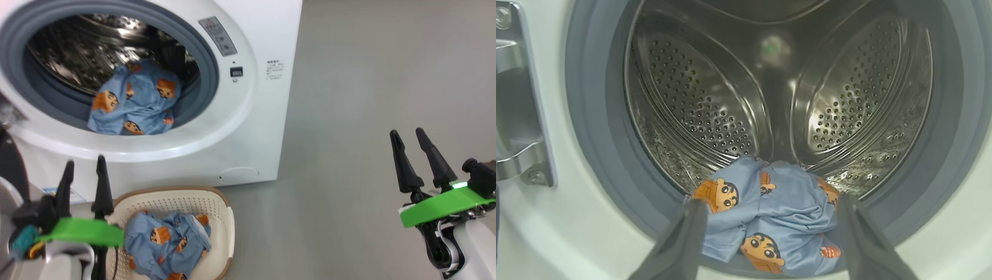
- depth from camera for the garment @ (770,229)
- roughly 29.6 centimeters
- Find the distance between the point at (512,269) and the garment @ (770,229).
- roughly 23.6 centimeters
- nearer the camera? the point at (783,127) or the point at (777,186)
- the point at (777,186)
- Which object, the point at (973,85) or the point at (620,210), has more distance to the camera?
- the point at (620,210)
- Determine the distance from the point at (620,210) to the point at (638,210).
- roughly 1.6 centimeters
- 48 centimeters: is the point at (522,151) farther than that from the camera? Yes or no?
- no
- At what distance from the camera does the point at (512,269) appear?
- roughly 30.7 centimeters
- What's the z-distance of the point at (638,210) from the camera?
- roughly 30.0 centimeters
